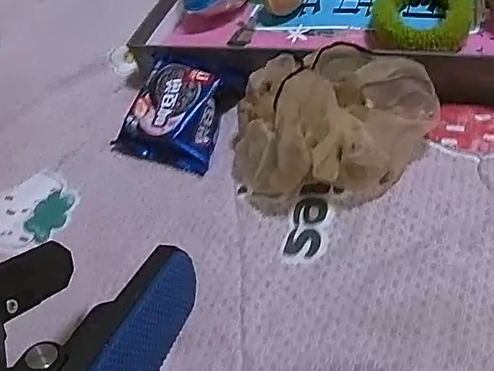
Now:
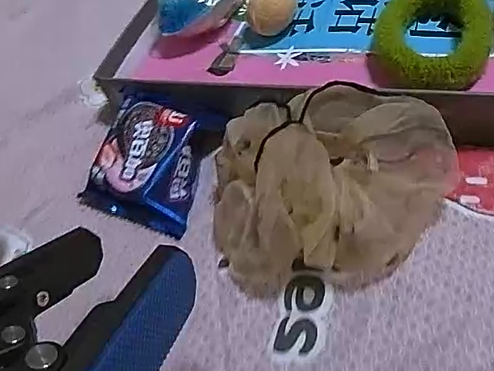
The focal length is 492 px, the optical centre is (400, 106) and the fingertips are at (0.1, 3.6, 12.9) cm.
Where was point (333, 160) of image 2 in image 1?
[338, 103]
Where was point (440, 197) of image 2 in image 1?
[425, 137]
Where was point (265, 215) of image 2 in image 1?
[282, 137]
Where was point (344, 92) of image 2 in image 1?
[347, 52]
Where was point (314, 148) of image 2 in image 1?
[324, 87]
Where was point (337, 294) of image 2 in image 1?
[337, 210]
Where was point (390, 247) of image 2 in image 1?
[383, 169]
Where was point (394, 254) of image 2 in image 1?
[386, 174]
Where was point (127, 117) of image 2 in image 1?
[158, 76]
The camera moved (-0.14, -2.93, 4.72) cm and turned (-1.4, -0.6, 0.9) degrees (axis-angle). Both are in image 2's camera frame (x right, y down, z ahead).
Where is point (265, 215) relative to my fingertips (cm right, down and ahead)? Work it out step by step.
Same point in image 1: (282, 137)
Lens distortion: small
Corrected for the turn = (282, 137) rotated by (1.4, 0.6, -0.9) degrees = (288, 127)
Shift in y = 127 - 215 = -88 px
Pixels from centre = 127 - 106 = 21 px
Depth = (focal length * move down - pixels from centre * move ahead) / shift = (492 * (-2.93) - 21 * 4.72) / (-88) = (-1441.56 - 99.12) / (-88) = -1540.68 / (-88) = 17.5 cm
Right of the camera ≈ -5.0 cm
Down from the camera ≈ 4.0 cm
From the fingertips = (right, down, depth) - fingertips = (-5.0, 4.0, 17.5) - (0.1, 3.6, 12.9) = (-5.1, 0.4, 4.6) cm
Between the fingers? no
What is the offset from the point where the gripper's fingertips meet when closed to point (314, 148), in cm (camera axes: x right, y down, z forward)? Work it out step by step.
Same point in image 1: (324, 87)
Lens distortion: small
Corrected for the turn = (324, 87) rotated by (1.4, 0.6, -0.9) degrees = (329, 76)
Shift in y = 76 - 148 = -72 px
Pixels from centre = 76 - 106 = -30 px
Depth = (focal length * move down - pixels from centre * move ahead) / shift = (492 * (-2.93) - (-30) * 4.72) / (-72) = (-1441.56 - (-141.6)) / (-72) = -1299.96 / (-72) = 18.1 cm
Right of the camera = (x - centre x) * depth / focal length = (314 - 400) * 18.1 / 492 = -3.2 cm
Down from the camera = (y - centre y) * depth / focal length = (148 - 106) * 18.1 / 492 = 1.5 cm
From the fingertips = (right, down, depth) - fingertips = (-3.2, 1.5, 18.1) - (0.1, 3.6, 12.9) = (-3.3, -2.1, 5.2) cm
Between the fingers? no
